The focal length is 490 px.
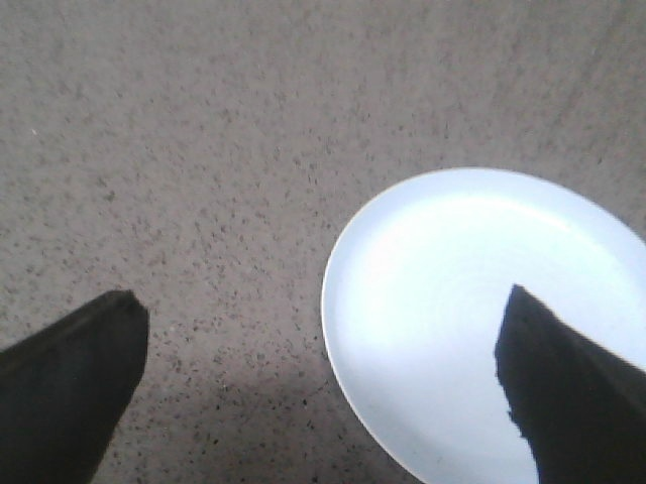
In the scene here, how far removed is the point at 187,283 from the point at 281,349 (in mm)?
64

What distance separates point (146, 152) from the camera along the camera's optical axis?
0.33m

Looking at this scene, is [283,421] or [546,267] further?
[546,267]

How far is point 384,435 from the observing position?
0.698 ft

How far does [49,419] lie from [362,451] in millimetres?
174

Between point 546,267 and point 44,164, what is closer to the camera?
point 546,267

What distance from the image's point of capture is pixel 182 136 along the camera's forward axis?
13.15 inches

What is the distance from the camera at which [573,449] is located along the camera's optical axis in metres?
0.08

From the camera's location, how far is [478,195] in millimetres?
300

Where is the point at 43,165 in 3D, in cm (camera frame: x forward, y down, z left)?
(31.6, -3.4, 17.7)

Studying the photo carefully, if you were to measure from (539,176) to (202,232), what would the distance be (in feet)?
0.70

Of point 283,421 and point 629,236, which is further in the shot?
point 629,236

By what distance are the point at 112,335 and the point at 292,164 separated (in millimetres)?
235

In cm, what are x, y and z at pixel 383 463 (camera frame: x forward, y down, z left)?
(22.2, 10.8, -2.6)

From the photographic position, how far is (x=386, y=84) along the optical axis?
0.37 meters

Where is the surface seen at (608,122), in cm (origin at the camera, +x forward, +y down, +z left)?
(34.8, -6.8, -19.8)

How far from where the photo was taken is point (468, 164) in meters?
0.33

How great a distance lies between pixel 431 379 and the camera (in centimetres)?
24.3

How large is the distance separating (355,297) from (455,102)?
0.18 m

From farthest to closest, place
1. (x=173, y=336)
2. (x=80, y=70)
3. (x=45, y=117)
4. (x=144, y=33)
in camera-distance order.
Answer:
(x=144, y=33) > (x=80, y=70) > (x=45, y=117) > (x=173, y=336)

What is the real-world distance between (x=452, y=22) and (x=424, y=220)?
21.3 centimetres

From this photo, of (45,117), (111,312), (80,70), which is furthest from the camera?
(80,70)

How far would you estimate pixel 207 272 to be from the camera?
10.78 inches
